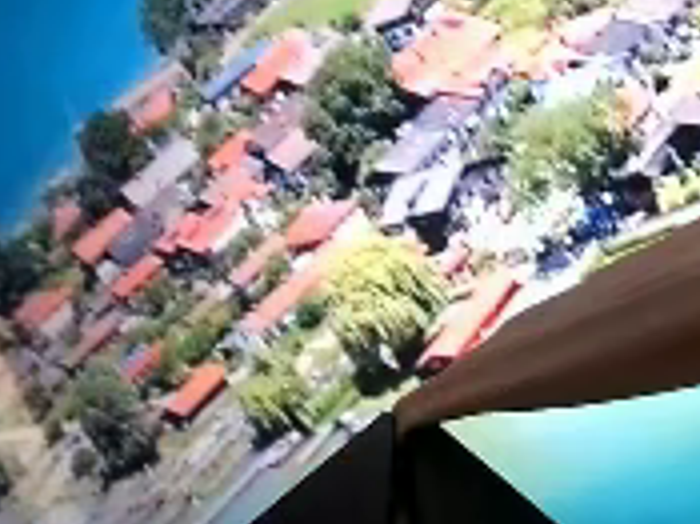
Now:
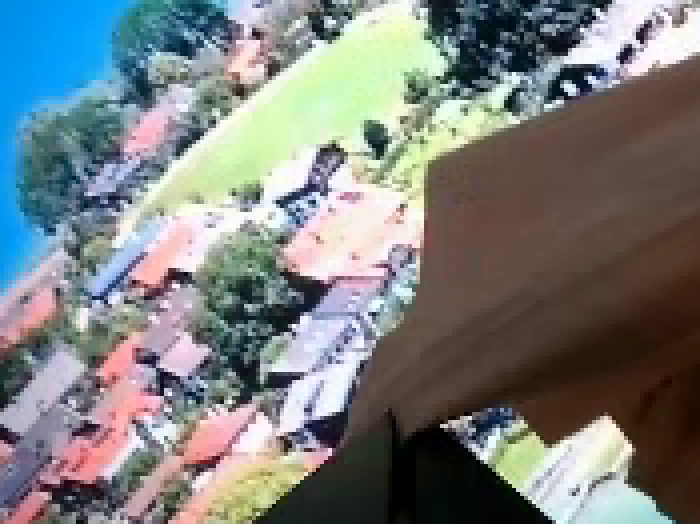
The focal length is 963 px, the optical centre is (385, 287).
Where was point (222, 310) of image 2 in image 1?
[333, 109]
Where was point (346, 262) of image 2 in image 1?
[447, 78]
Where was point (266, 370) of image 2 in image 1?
[367, 169]
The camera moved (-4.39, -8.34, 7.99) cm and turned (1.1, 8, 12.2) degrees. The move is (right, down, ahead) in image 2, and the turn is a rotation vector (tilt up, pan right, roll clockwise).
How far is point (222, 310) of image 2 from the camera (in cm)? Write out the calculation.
In image 1: (333, 109)
Lens distortion: small
Without the rotation = (333, 109) rotated by (-1.1, -8, -12.2) degrees = (162, 154)
Disparity in y = 154 - 310 = -156 px
Pixels from centre = 154 - 287 = -133 px
Depth = (focal length * move down - pixels from centre * move ahead) / disparity = (963 * (-8.34) - (-133) * 7.99) / (-156) = (-8031.42 - (-1062.67)) / (-156) = -6968.75 / (-156) = 44.7 cm
